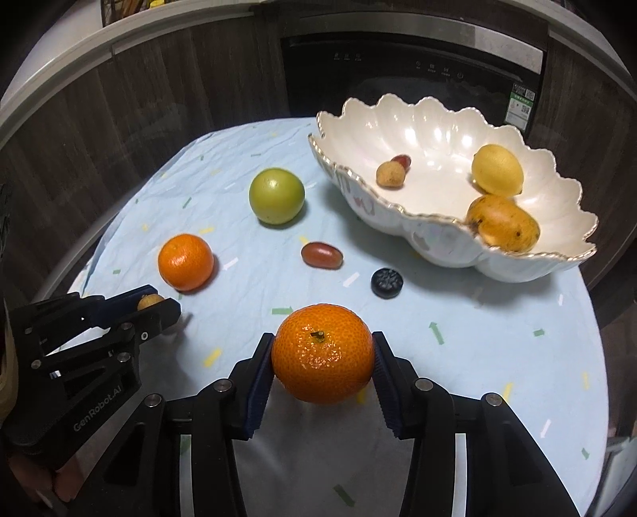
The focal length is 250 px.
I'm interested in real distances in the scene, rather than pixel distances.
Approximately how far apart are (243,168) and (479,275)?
0.930ft

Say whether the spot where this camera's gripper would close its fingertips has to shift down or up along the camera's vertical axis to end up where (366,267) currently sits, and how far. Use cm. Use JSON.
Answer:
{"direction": "up", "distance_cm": 4.1}

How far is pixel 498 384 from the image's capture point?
0.115 metres

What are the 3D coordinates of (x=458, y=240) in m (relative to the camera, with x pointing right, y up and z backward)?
(0.067, 0.016, -0.106)

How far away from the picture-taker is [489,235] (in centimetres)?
15.9

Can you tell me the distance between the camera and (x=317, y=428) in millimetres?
116

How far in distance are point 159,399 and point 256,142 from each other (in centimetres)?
35.4

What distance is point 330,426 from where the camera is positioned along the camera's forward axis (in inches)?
4.58

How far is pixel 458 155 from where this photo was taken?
25.2 centimetres

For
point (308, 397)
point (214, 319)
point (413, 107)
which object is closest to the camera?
point (308, 397)

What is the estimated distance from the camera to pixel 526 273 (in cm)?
10.7

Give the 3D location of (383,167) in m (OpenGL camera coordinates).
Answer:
(0.058, 0.099, -0.209)

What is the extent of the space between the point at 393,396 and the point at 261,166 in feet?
0.937

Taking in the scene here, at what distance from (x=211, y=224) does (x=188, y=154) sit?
0.212 m

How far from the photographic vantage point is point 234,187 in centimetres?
25.3

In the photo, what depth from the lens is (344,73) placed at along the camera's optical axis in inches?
16.34

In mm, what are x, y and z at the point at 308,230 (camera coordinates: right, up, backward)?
(-11, 37, -205)

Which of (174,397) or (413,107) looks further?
(413,107)

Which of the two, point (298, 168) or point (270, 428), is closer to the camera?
point (270, 428)

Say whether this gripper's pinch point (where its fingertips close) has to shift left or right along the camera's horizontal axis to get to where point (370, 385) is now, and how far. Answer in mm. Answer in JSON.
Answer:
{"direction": "right", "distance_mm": 27}

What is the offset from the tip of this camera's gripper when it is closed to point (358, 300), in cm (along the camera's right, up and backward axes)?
(2.4, 1.9, -3.4)

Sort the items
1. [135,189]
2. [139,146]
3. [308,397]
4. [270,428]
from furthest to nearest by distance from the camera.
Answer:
[135,189] → [139,146] → [270,428] → [308,397]

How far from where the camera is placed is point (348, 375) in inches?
3.52

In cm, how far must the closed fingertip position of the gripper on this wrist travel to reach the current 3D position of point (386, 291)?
5.6

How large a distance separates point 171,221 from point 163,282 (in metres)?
0.085

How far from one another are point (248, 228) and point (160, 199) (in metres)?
0.156

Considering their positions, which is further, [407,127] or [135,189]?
[135,189]
